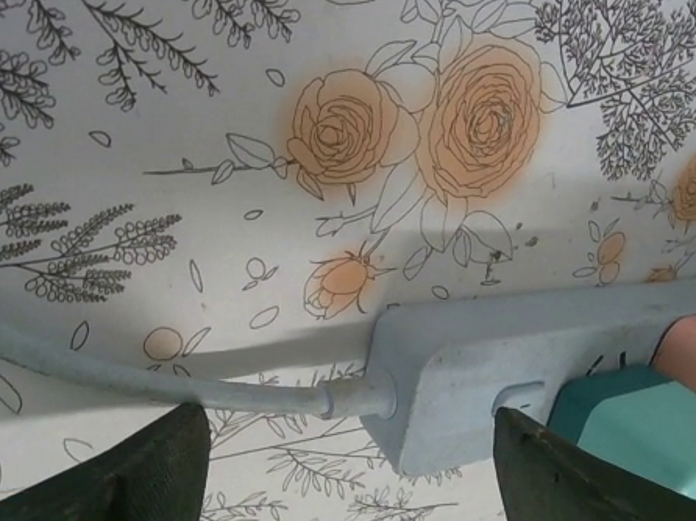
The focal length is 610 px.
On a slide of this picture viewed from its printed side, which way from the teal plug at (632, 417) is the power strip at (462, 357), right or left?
Left.
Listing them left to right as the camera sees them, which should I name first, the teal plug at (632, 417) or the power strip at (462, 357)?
The power strip.
